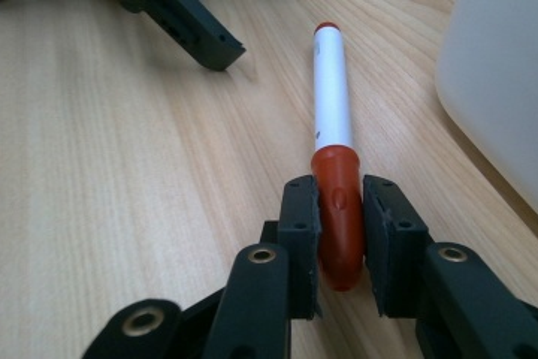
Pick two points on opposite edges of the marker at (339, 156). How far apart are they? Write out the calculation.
Physical span ~ 1.4 cm
Edge pixels: (312, 158), (355, 155)
Apparent span = sqrt((355 - 312)**2 + (158 - 155)**2) = 43 px
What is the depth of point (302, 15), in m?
0.194
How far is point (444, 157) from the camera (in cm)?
13.7
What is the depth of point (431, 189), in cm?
12.9
